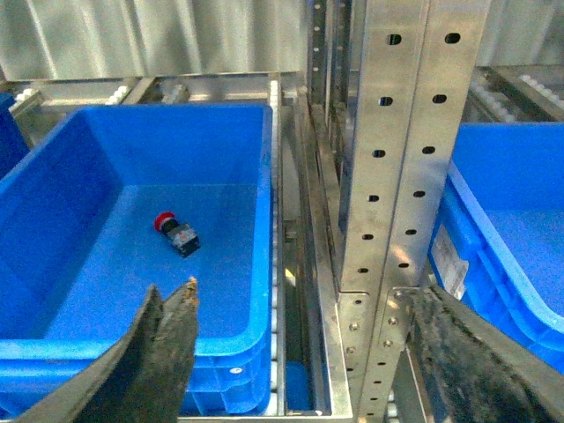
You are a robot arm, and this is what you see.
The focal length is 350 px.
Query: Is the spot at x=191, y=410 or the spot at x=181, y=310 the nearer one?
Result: spot at x=181, y=310
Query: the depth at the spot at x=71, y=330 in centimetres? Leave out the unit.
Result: 45.8
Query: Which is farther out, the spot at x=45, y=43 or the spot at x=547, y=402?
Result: spot at x=45, y=43
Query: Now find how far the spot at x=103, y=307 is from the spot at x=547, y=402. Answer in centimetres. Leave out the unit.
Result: 52.6
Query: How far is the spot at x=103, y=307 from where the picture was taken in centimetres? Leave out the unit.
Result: 48.5
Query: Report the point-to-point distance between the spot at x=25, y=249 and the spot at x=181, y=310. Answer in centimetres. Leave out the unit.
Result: 49.4
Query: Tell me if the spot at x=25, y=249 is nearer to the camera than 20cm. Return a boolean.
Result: False
